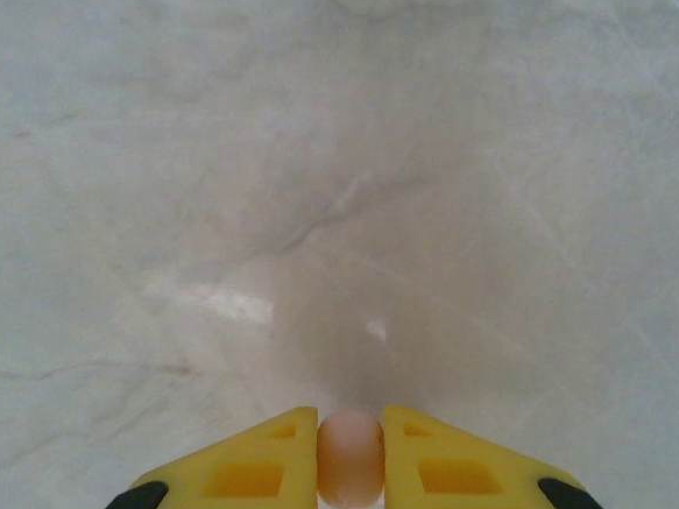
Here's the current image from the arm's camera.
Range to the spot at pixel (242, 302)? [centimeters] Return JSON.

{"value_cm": 9.6}

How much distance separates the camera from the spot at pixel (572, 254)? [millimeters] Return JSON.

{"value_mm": 85}

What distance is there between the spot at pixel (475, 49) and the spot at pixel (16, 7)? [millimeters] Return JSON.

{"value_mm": 77}

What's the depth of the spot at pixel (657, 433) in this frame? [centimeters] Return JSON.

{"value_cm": 9.9}

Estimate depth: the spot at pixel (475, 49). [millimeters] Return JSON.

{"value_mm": 73}

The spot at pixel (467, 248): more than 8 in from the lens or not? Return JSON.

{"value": false}

